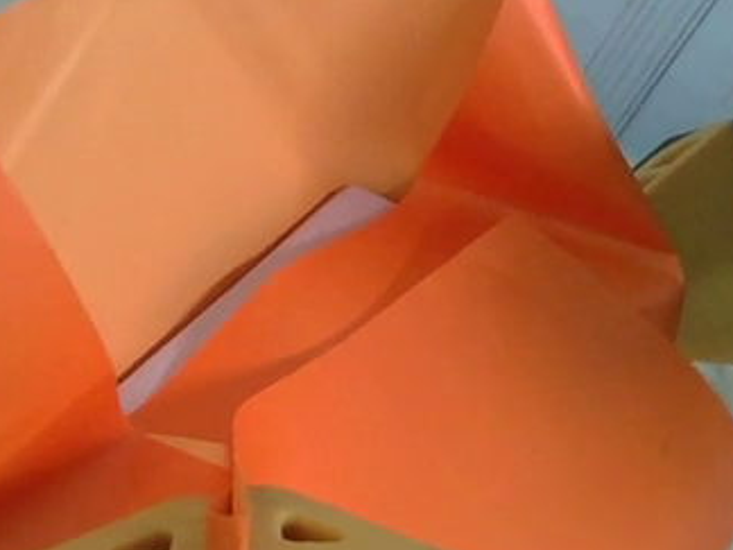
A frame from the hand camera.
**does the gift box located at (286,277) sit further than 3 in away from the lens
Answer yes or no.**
Yes

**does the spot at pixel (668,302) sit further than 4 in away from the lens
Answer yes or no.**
Yes

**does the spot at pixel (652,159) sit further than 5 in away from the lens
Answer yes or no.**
Yes

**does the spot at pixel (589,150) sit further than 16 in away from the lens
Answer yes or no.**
No

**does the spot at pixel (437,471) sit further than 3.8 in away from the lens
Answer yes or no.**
Yes

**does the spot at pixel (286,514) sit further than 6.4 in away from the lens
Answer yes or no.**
No

